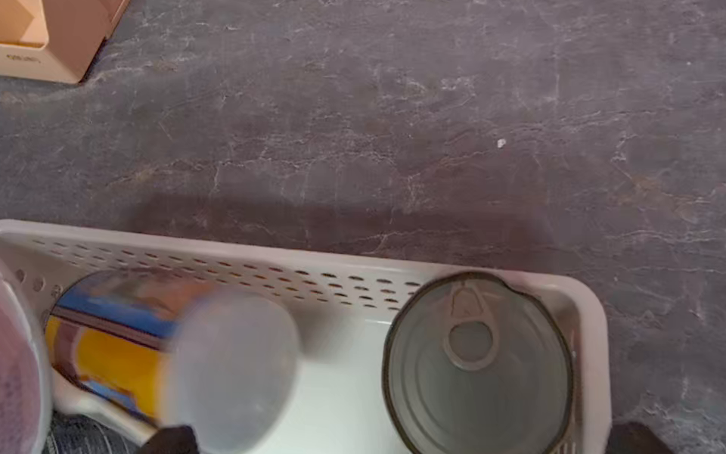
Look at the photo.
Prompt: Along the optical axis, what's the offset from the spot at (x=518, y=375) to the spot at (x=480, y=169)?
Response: About 153 millimetres

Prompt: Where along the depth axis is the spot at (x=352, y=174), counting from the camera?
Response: About 368 millimetres

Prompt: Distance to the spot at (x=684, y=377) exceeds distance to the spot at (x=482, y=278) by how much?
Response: About 70 millimetres

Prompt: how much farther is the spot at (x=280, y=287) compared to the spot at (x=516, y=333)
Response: About 102 millimetres

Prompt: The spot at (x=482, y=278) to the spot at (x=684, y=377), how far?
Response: About 159 millimetres

